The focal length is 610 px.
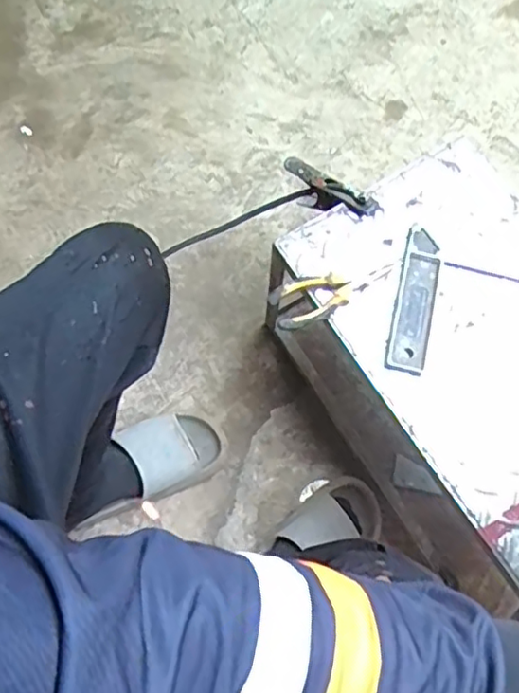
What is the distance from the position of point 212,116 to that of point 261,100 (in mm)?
102

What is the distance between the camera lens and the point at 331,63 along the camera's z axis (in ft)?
3.889

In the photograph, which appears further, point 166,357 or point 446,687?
point 166,357

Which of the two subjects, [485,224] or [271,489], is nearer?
[485,224]

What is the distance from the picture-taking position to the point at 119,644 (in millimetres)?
213

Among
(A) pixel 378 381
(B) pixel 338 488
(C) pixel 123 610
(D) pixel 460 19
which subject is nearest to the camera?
(C) pixel 123 610

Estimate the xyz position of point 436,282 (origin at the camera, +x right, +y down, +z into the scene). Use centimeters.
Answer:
(20.7, -7.5, 72.1)

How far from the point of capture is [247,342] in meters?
1.012

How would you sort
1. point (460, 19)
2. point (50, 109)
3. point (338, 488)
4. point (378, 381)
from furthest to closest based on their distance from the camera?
point (460, 19) → point (50, 109) → point (338, 488) → point (378, 381)

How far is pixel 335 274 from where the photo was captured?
27.86 inches

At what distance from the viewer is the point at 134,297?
0.522m

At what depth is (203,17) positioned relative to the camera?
1.188m

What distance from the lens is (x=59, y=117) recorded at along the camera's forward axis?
109.3 centimetres

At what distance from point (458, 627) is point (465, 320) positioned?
440 millimetres

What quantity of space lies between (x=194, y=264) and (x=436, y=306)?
470mm

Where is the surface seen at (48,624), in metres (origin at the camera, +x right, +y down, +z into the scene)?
(-0.066, 0.087, 0.198)

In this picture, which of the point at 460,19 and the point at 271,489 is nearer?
the point at 271,489

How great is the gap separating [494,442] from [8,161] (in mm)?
885

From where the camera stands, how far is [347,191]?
0.744 m

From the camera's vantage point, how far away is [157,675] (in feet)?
0.745

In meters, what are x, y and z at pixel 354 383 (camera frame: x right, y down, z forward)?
(0.152, 0.058, 0.995)

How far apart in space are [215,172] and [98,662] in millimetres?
985

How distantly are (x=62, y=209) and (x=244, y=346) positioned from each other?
1.287 ft
